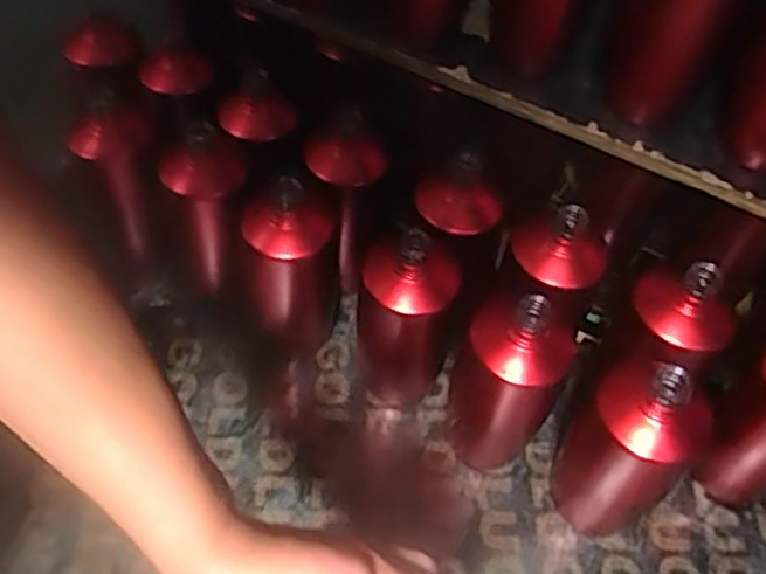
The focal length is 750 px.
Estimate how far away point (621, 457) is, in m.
0.55
